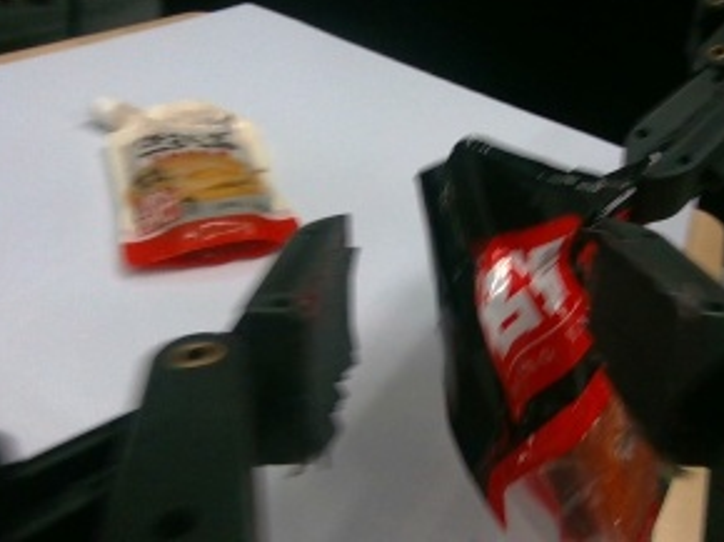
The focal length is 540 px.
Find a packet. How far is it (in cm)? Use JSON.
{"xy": [203, 213], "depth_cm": 29.1}
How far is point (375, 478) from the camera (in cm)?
21.7
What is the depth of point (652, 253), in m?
0.088
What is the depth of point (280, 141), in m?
0.397
